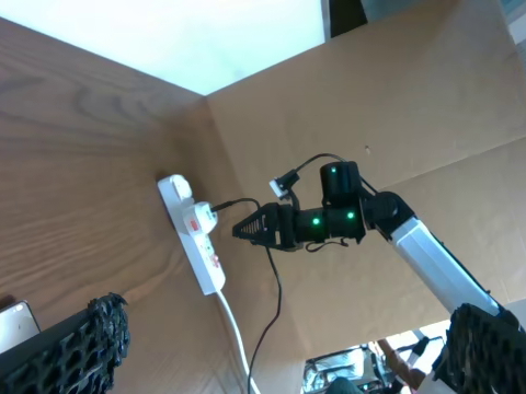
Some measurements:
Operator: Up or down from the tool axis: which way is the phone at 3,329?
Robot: Down
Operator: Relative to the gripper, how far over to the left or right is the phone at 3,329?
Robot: Left 21.4 cm
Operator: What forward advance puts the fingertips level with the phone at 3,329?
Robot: About 12.2 cm
